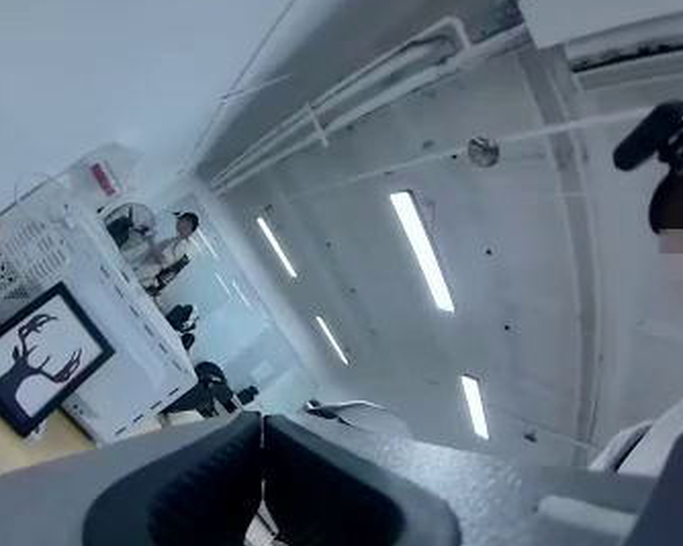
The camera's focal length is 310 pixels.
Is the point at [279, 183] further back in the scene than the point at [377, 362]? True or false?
False
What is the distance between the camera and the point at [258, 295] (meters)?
5.34
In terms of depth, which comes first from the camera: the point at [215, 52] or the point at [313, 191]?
point at [215, 52]
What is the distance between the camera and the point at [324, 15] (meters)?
1.45
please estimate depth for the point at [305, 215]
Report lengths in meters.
5.33
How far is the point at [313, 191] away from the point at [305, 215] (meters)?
0.77
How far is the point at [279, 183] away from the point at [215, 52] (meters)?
4.11
